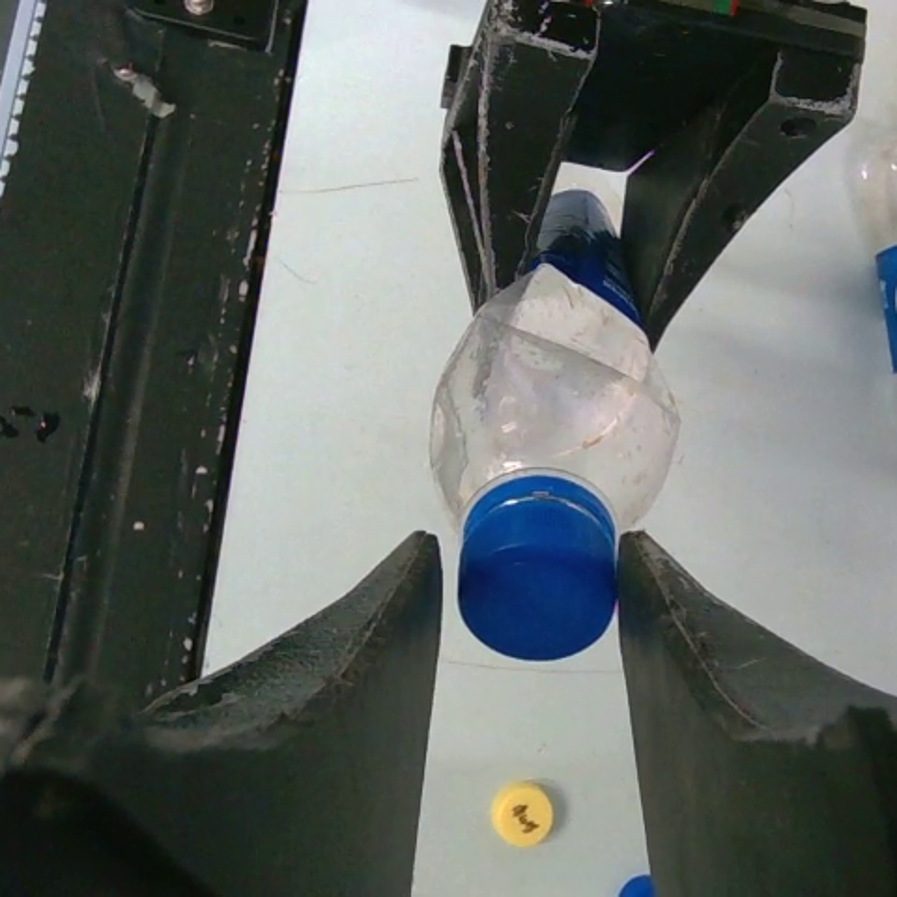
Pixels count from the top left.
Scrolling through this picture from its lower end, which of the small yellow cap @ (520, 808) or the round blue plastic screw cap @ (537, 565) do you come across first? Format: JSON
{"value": "the small yellow cap"}
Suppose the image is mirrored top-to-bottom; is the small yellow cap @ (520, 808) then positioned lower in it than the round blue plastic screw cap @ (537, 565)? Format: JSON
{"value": "no"}
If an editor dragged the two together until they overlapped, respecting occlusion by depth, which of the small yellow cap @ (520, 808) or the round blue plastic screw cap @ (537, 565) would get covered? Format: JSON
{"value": "the small yellow cap"}
